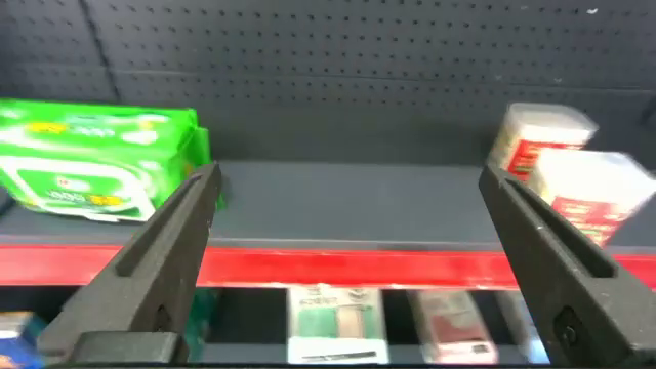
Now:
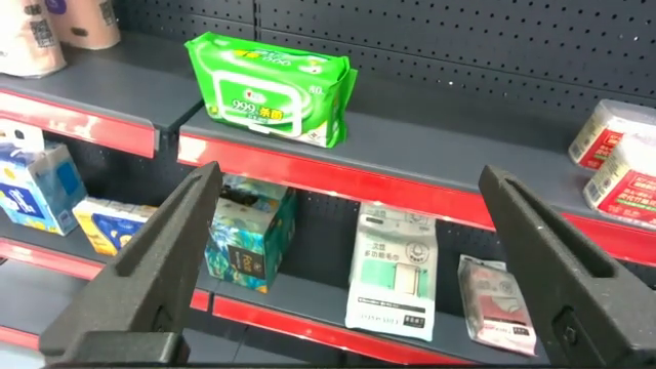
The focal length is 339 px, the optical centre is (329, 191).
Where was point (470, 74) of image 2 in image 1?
[373, 87]
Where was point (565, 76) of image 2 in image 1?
[471, 75]
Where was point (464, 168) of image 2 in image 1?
[374, 215]
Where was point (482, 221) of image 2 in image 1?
[408, 281]
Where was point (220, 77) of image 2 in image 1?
[16, 167]
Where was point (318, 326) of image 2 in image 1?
out of view
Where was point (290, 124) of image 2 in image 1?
[136, 209]
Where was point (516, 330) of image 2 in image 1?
[475, 349]
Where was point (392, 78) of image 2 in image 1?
[287, 104]
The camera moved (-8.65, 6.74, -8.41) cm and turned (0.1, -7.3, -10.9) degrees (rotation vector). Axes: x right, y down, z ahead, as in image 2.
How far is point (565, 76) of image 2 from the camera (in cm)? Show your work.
Match in image 1: (471, 75)
Lens distortion: small
With the camera's turn undone = (471, 75) rotated by (-0.1, 7.3, 10.9) degrees = (546, 103)
Disparity in y = 103 - 76 = 27 px
Pixels from centre = 103 - 191 = -88 px
Depth = (focal length * move down - pixels from centre * move ahead) / disparity = (339 * 6.74 - (-88) * (-8.41)) / 27 = (2284.86 - 740.08) / 27 = 1544.78 / 27 = 57.2 cm
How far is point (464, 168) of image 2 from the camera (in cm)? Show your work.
Match in image 1: (374, 215)
Lens distortion: small
With the camera's turn undone = (374, 215) rotated by (-0.1, 7.3, 10.9) degrees = (413, 229)
Disparity in y = 229 - 168 = 61 px
Pixels from centre = 229 - 191 = 38 px
Depth = (focal length * move down - pixels from centre * move ahead) / disparity = (339 * 6.74 - 38 * (-8.41)) / 61 = (2284.86 - (-319.58)) / 61 = 2604.44 / 61 = 42.7 cm
